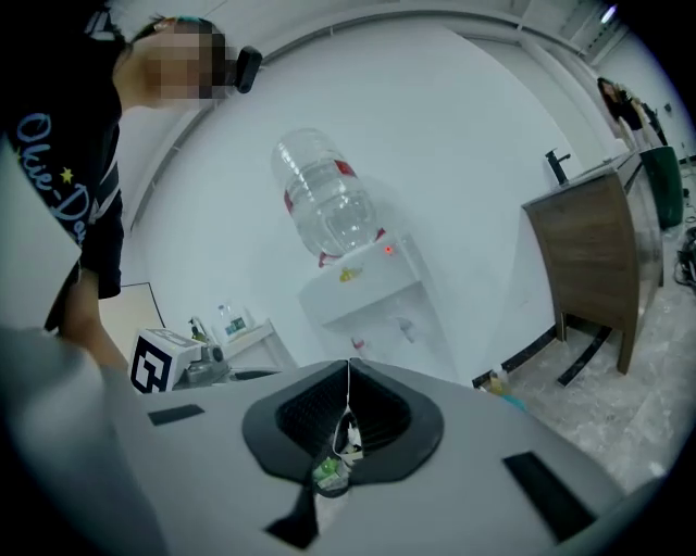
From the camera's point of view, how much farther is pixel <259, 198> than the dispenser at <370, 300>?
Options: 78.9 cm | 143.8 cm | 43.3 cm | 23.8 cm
43.3 cm
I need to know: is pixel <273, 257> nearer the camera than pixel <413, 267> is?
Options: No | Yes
No
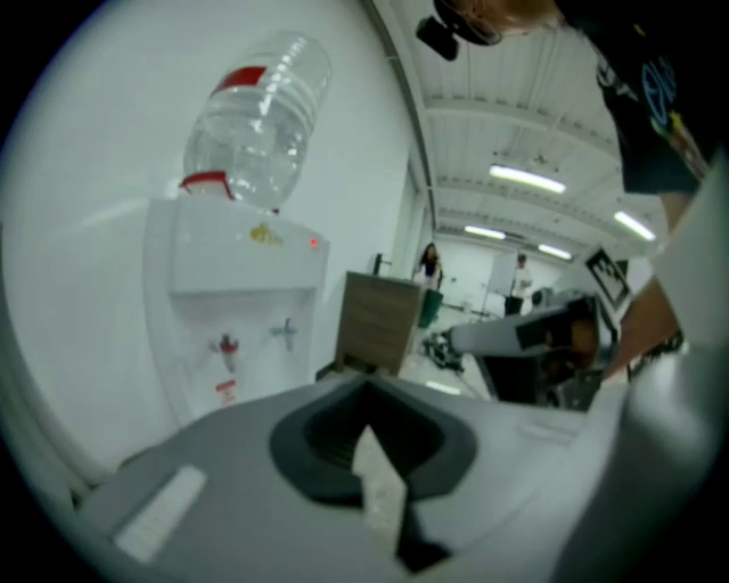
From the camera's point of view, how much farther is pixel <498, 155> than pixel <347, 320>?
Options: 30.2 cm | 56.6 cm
56.6 cm
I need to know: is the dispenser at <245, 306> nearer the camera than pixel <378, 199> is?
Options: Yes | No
Yes
